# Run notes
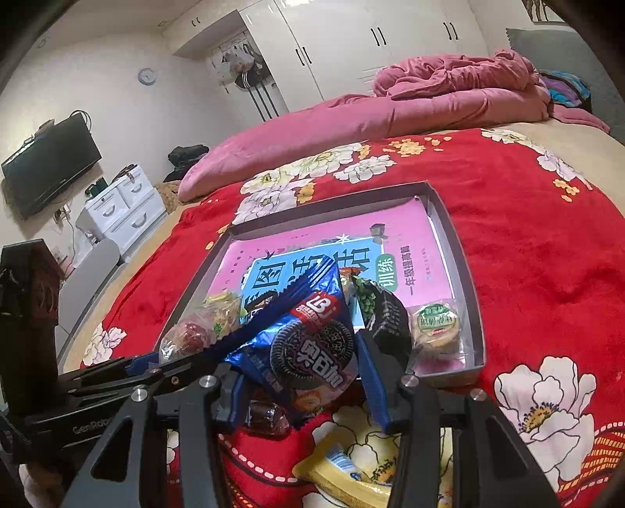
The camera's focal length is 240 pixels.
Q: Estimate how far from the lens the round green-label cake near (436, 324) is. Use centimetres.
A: 13.6
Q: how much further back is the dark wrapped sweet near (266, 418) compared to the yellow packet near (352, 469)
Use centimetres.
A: 4.7
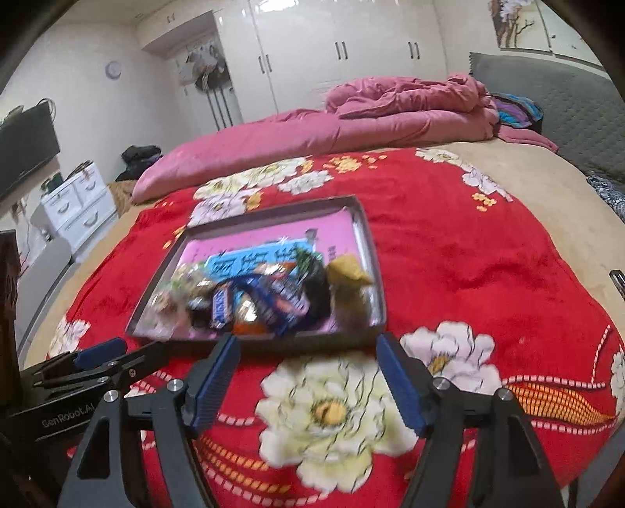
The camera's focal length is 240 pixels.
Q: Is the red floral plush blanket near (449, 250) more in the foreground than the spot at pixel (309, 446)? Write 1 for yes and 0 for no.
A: 0
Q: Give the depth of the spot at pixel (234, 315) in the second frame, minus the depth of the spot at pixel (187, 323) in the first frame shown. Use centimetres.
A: 7.9
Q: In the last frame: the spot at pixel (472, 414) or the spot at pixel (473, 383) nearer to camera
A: spot at pixel (472, 414)
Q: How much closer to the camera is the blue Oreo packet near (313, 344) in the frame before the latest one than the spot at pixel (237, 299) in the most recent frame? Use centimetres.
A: 16.9
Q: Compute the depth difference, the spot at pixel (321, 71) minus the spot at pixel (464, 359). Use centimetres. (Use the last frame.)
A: 167.3
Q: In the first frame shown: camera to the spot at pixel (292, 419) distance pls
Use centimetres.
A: 10.1
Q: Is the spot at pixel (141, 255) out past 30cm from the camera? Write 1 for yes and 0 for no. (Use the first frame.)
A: 1
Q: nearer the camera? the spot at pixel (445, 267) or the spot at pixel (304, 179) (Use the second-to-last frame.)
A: spot at pixel (445, 267)
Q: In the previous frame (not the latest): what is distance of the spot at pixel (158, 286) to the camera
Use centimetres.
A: 38.8
